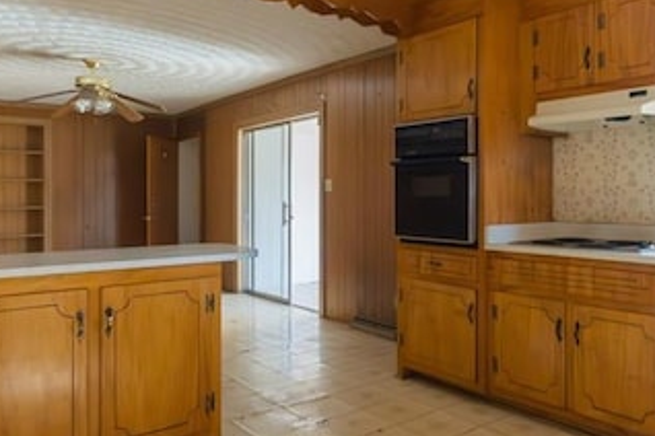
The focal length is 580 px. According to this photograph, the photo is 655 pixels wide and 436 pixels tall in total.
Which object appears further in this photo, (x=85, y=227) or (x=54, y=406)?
(x=85, y=227)

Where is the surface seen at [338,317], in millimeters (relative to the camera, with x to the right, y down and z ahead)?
(152, 953, 5696)

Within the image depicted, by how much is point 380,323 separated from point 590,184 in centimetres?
240

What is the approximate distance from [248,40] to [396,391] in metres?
3.01

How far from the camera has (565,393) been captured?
112 inches

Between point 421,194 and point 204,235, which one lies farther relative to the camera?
point 204,235

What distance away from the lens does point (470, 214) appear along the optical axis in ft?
10.8

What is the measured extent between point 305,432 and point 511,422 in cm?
109

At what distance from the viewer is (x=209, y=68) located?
5.87m

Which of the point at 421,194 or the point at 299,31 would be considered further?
the point at 299,31

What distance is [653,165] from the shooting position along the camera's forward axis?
300 centimetres

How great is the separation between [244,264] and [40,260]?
5013 millimetres

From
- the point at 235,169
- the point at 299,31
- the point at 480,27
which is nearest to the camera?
the point at 480,27

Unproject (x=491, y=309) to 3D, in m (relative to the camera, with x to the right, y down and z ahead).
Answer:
(0.97, 0.53, 3.28)

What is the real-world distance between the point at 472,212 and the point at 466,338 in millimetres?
761

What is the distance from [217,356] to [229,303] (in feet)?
13.3

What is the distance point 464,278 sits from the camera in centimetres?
344

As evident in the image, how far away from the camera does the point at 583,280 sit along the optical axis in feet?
9.01

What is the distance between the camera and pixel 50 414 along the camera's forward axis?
2.51m

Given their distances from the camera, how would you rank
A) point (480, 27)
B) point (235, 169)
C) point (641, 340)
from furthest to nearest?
1. point (235, 169)
2. point (480, 27)
3. point (641, 340)

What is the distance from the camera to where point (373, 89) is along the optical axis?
5.14 m

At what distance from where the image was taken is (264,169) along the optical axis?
290 inches

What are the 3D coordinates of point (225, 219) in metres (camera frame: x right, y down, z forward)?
(-1.25, -0.01, 7.76)
